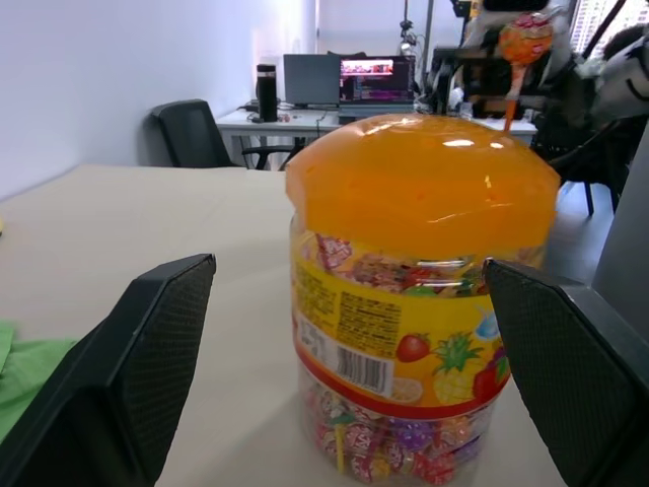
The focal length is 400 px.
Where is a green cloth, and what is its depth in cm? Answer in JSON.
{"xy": [27, 362], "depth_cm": 32.2}
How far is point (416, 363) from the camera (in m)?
0.175
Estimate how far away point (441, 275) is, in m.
0.159
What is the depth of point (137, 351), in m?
0.061
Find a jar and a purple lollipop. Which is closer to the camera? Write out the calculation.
Jar: pixel (400, 327), depth: about 16.9 cm
Purple lollipop: pixel (413, 435), depth: about 20.2 cm
Compare the depths: 16.9 < 20.2
Closer: jar
